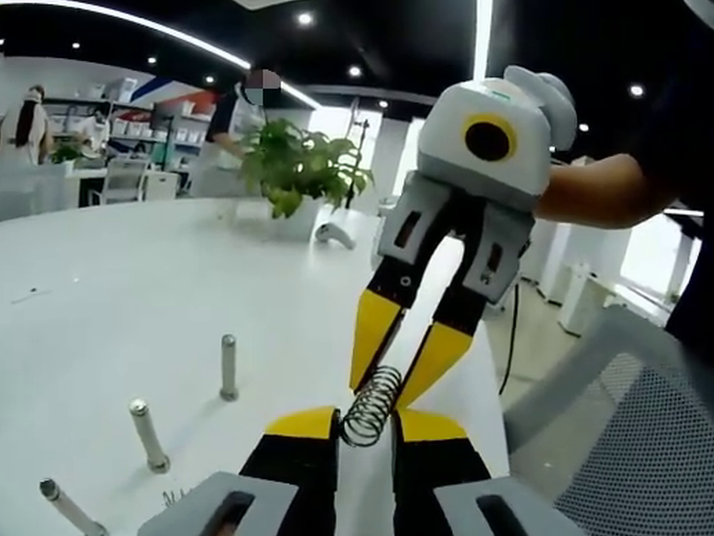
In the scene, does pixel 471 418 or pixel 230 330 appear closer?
pixel 471 418

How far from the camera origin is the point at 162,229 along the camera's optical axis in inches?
24.88

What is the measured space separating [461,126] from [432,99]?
5.272 meters

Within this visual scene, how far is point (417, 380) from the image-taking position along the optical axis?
124 millimetres

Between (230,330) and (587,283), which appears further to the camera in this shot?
(587,283)

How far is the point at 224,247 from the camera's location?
23.74 inches

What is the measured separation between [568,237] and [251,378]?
5.080 metres

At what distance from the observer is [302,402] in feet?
0.757

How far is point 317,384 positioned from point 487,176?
224mm

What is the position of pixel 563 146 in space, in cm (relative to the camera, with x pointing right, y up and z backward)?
(11.5, 7.0, -12.5)

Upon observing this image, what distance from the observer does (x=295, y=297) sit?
0.438 meters

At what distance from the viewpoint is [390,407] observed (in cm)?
11.9

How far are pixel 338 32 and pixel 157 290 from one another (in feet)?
13.553

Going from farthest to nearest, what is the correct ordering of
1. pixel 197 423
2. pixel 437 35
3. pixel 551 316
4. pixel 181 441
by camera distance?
pixel 551 316 > pixel 437 35 > pixel 197 423 > pixel 181 441

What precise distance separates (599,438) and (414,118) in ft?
18.439

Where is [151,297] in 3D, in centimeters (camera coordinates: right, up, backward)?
(-27.8, -3.7, -32.3)

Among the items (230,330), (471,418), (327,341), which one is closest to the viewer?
(471,418)

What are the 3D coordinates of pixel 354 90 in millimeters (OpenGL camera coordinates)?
(-77, 3195, -4604)

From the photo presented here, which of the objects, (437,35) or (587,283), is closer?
(437,35)

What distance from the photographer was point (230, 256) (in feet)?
1.798

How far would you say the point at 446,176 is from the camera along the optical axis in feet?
0.519

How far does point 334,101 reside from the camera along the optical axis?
500.5cm

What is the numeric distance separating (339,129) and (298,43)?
211.4 cm
